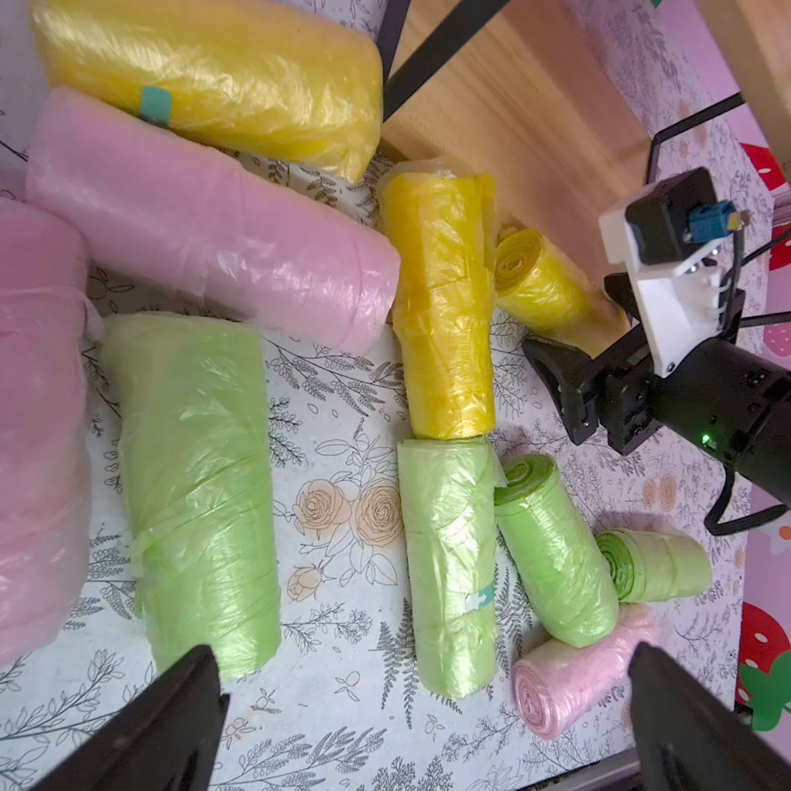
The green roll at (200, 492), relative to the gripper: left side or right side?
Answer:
left
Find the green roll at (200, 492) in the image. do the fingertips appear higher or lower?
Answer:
lower
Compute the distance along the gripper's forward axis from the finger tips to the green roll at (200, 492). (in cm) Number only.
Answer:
7.5
